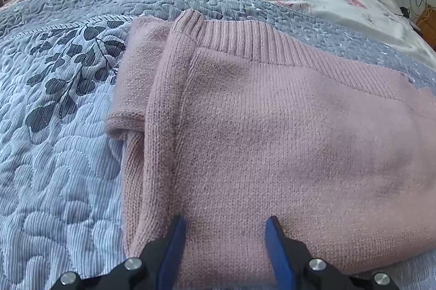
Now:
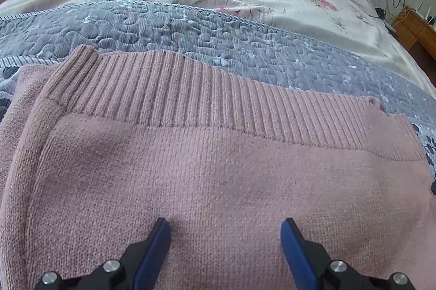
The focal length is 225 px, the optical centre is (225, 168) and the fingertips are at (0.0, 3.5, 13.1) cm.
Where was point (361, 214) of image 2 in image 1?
[404, 138]
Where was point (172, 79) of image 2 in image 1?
[269, 38]
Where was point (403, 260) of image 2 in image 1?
out of view
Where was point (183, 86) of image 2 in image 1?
[278, 43]
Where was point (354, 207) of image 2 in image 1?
[399, 133]
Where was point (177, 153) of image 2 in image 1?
[284, 78]
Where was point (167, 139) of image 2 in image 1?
[276, 71]
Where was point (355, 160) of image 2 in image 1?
[395, 106]
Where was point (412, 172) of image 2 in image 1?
out of view
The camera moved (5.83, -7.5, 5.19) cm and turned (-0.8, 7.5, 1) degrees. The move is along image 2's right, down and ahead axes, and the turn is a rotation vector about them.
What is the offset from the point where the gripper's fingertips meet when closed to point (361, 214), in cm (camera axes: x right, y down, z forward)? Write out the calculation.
In image 1: (404, 138)
Lens distortion: too large to triangulate
Depth ≈ 15.7 cm
Right of the camera ≈ 11.1 cm
Down from the camera ≈ 3.8 cm
Offset = (right, down, depth) - fingertips = (11.1, 3.8, 15.7) - (0.0, 3.5, 13.1) = (11.1, 0.3, 2.6) cm
Between the fingers? no
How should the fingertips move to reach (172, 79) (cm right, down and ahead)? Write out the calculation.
In image 1: (269, 38)
Lens distortion: too large to triangulate
Depth ≈ 16.2 cm
Right of the camera ≈ -4.1 cm
Down from the camera ≈ -6.9 cm
Offset = (right, down, depth) - fingertips = (-4.1, -6.9, 16.2) - (0.0, 3.5, 13.1) = (-4.1, -10.4, 3.1) cm
Between the fingers? no
